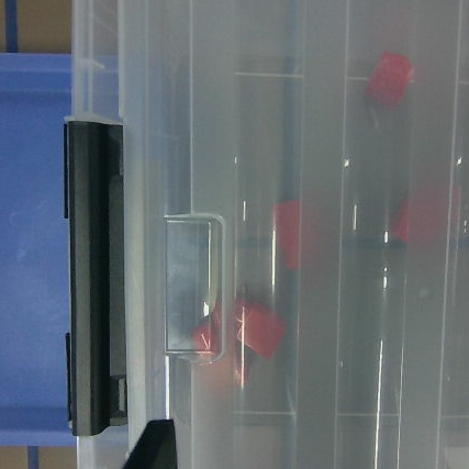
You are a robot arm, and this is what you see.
**Is the gripper going to be short of the black clip bar even after moving 2 inches in the direction it points?**
yes

**In the wrist view, how should the gripper be shifted to sit in line with the black clip bar?**
left: 4.7 inches, then up: 1.0 inches

